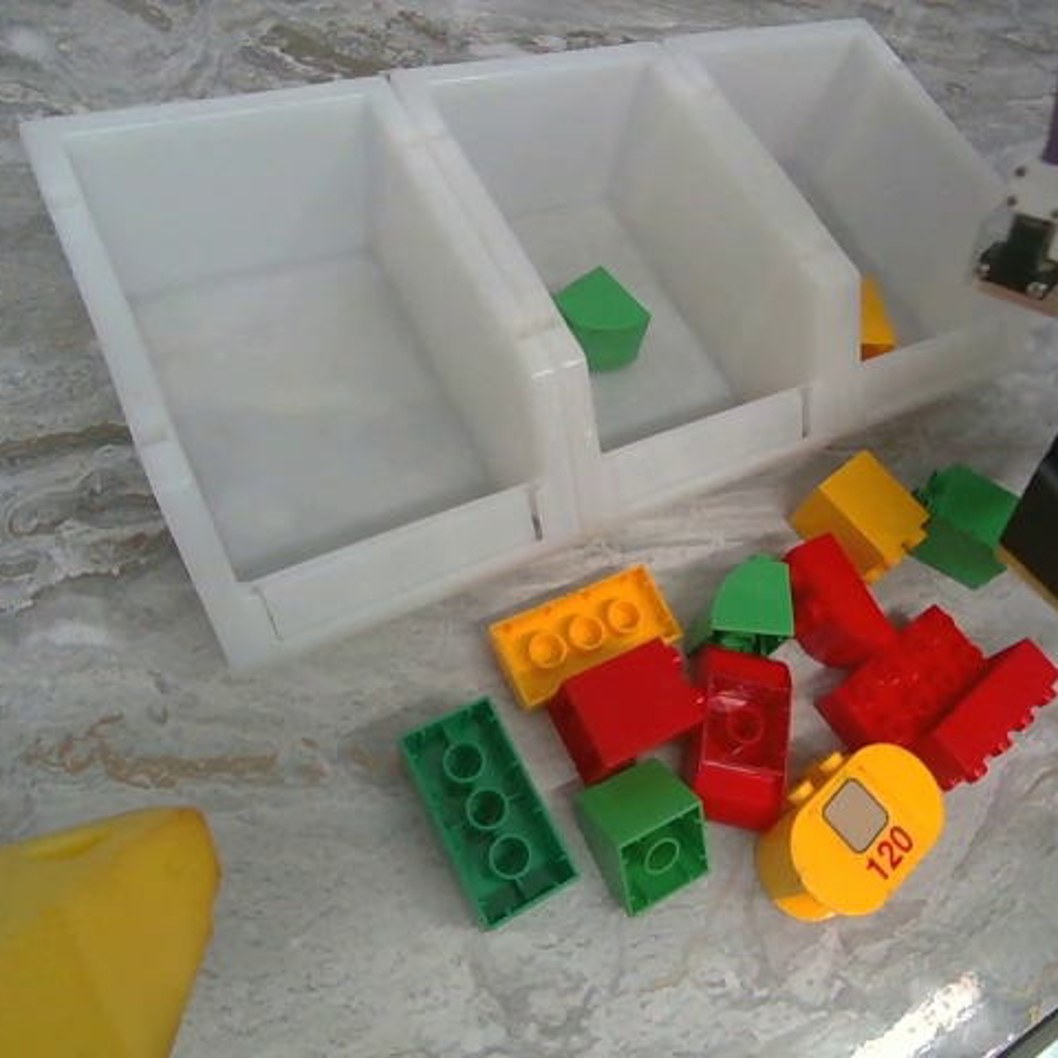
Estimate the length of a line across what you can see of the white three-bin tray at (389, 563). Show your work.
Physical size ≈ 18.2 cm
Opposite edges: (475, 65), (641, 511)
Size in pixels = √((641 - 475)² + (511 - 65)²) = 476 px
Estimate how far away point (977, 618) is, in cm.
37.0
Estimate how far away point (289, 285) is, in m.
0.354
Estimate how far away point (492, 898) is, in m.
0.259
